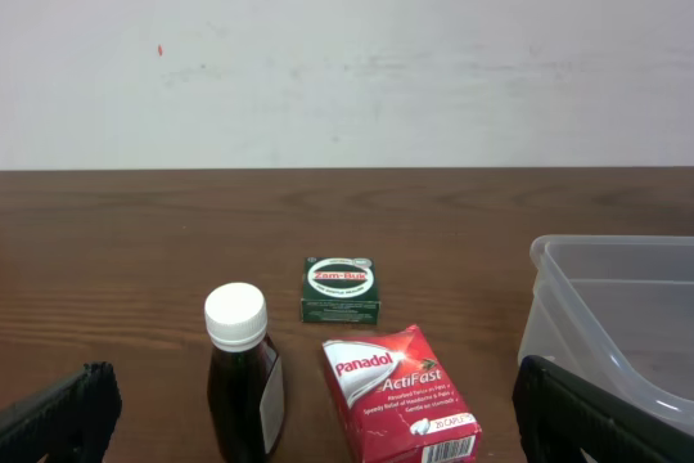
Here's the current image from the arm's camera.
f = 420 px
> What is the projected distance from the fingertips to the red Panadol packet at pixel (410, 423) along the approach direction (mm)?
About 88 mm.
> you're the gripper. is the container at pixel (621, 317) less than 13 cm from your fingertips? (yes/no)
No.
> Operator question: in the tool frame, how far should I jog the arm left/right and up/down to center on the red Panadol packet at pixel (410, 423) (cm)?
5.8 cm right and 12.2 cm down.
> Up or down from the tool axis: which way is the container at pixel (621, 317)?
Down.
